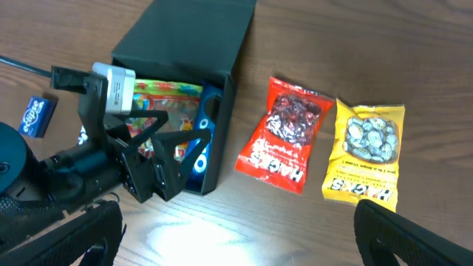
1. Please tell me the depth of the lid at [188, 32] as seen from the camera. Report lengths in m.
0.407
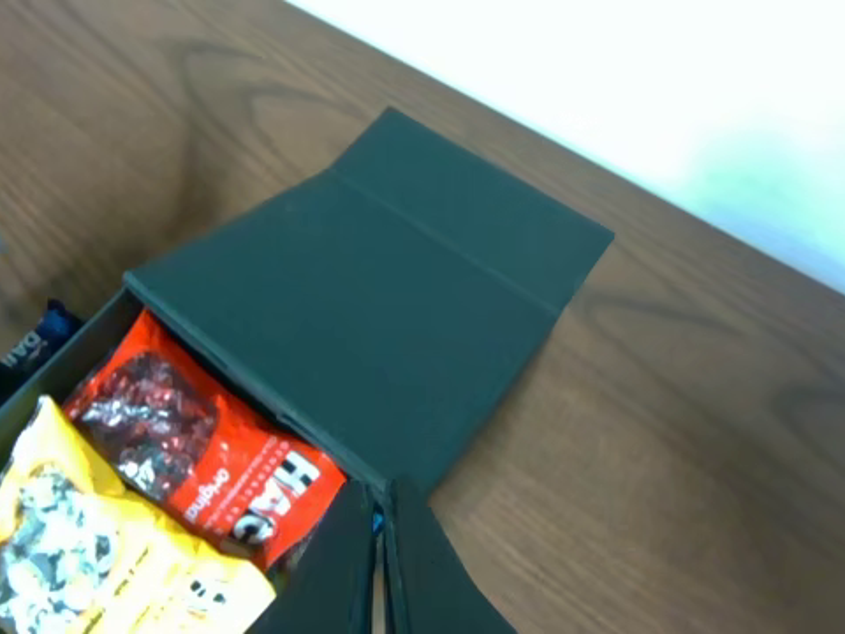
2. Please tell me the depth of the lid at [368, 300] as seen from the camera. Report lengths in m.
0.347
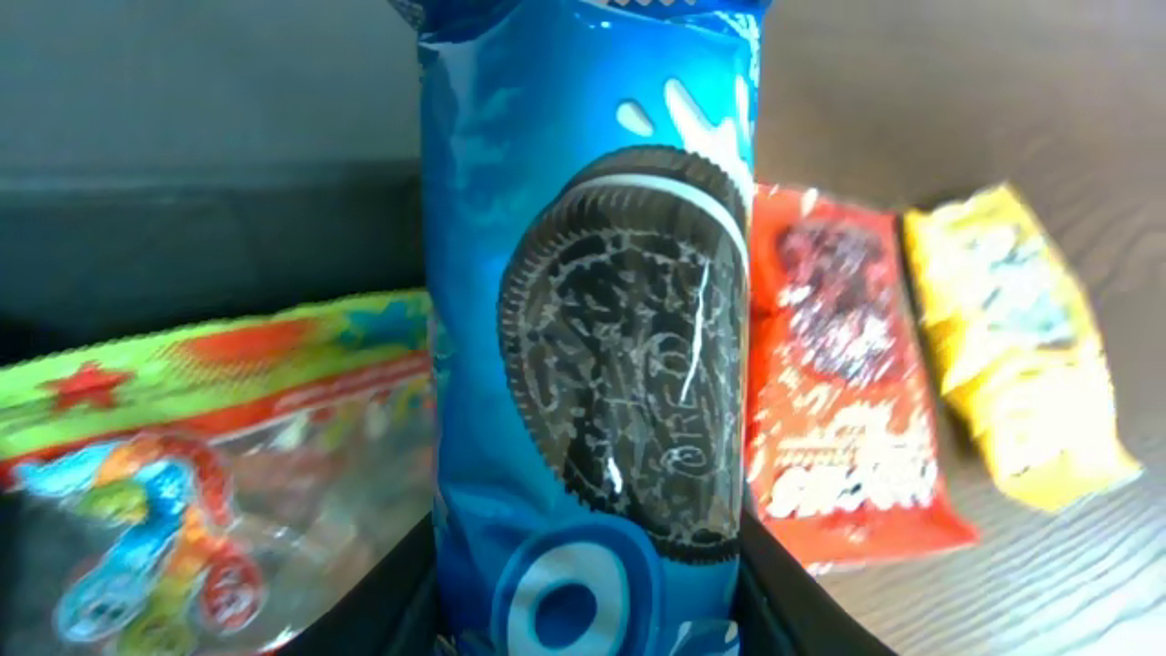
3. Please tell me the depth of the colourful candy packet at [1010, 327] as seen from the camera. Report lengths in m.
0.295
